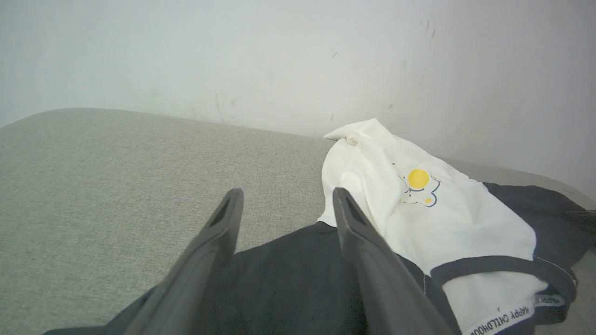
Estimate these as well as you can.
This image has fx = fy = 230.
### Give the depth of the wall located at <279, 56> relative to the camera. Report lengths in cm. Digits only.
45.7

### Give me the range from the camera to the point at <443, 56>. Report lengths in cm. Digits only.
45.3

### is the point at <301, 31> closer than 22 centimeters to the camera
nope

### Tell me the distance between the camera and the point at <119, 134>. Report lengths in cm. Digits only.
31.0

